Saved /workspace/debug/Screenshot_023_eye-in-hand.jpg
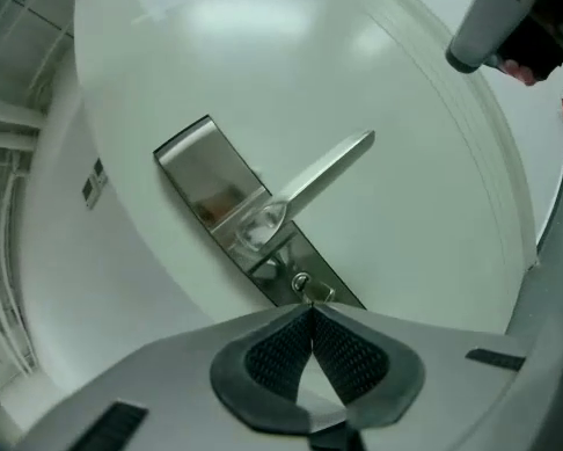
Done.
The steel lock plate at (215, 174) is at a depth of 6.3 inches.
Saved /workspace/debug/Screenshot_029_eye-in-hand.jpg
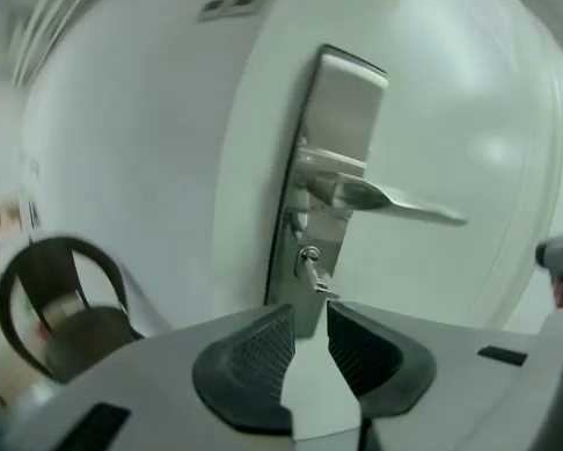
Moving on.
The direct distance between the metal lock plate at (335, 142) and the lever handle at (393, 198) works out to 2.9 inches.
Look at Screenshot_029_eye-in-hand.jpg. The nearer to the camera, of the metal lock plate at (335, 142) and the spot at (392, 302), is the metal lock plate at (335, 142).
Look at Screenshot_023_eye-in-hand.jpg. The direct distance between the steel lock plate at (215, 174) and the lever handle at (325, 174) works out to 4.1 inches.
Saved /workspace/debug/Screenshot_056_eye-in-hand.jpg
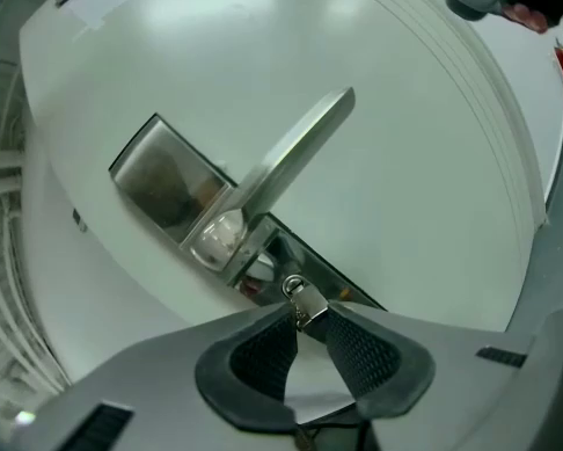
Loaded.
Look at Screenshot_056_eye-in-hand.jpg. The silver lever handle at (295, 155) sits 3.5 inches from the camera.
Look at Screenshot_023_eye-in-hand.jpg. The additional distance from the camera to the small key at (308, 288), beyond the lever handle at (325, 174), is 1.8 inches.
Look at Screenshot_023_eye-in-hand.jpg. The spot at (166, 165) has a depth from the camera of 6.1 inches.
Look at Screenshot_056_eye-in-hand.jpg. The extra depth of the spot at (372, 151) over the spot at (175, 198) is 1.2 inches.
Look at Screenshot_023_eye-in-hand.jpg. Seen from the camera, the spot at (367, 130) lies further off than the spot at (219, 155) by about 1.3 inches.
